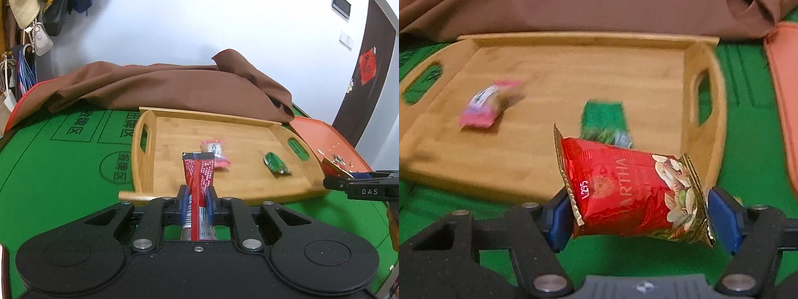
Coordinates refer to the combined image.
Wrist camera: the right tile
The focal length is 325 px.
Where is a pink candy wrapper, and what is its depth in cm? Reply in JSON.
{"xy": [487, 107], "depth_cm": 28.4}
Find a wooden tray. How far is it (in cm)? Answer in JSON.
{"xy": [563, 78], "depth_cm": 35.6}
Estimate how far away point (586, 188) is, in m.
0.114
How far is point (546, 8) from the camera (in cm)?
44.7
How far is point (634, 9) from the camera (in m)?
0.446
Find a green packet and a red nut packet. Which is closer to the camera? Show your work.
Green packet: pixel (604, 122), depth ≈ 27.2 cm
Red nut packet: pixel (637, 196), depth ≈ 11.9 cm
Comparison: 11.9 < 27.2
Closer: red nut packet
